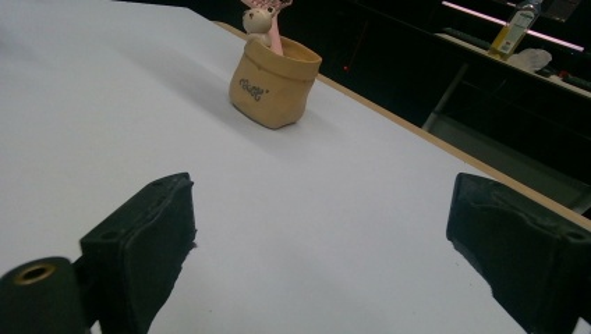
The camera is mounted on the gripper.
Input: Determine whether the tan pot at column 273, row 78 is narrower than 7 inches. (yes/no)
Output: yes
